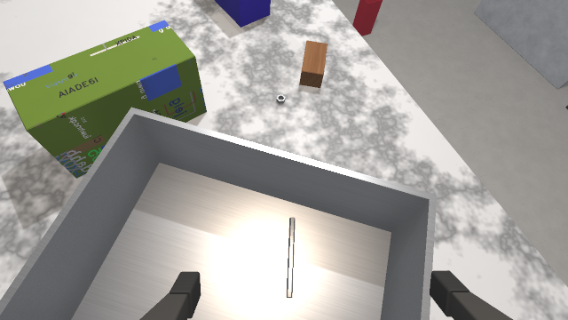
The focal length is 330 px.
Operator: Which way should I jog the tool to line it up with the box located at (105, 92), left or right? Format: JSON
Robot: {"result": "left"}
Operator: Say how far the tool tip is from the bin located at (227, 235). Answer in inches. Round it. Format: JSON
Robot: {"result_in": 7}
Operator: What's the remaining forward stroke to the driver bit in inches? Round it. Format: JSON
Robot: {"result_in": 5}
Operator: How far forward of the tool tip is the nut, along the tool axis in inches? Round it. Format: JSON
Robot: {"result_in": 10}
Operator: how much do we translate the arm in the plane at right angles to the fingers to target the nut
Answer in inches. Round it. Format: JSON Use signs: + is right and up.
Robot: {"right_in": -1, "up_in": 3}
